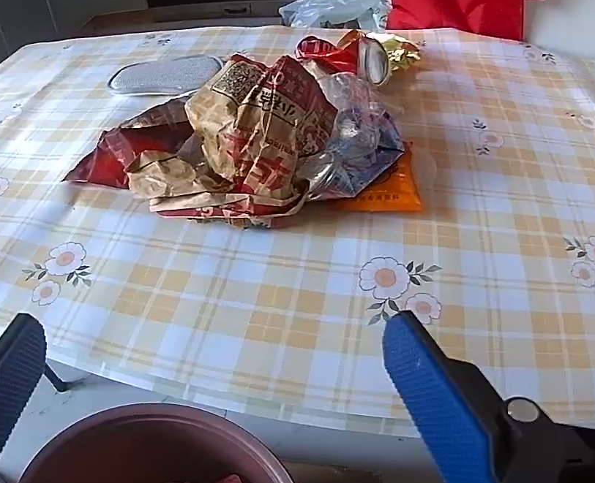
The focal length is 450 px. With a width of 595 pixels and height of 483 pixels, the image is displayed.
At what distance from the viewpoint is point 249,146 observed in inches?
12.41

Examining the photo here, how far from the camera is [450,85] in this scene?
52.9 centimetres

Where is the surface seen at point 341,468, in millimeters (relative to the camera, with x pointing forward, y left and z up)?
(603, -76, -334)

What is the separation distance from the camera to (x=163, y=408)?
0.376 m

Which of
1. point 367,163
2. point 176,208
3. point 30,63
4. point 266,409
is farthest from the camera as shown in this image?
point 30,63

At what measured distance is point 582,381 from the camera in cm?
26.5

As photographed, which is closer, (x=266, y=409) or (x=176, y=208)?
(x=266, y=409)

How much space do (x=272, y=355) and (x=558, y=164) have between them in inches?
13.99

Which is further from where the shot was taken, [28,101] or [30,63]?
[30,63]

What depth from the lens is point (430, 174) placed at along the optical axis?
0.415 meters

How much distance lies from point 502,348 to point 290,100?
0.234 m

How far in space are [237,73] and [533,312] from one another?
293 mm

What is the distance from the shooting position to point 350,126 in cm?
38.9

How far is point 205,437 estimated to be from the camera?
0.382 m

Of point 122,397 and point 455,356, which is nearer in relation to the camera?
point 455,356

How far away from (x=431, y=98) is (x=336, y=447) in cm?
55.4

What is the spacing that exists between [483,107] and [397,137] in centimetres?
17.5

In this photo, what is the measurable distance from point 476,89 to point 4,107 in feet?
2.225

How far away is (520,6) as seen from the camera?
554mm

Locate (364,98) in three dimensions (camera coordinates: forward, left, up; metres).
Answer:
(0.409, -0.067, 0.133)

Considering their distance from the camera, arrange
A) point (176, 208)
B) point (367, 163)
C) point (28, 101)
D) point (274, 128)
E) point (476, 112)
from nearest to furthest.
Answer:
point (274, 128)
point (176, 208)
point (367, 163)
point (476, 112)
point (28, 101)

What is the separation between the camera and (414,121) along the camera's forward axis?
0.476 metres

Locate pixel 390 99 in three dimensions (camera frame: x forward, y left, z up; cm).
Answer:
(50.1, -11.2, 16.2)
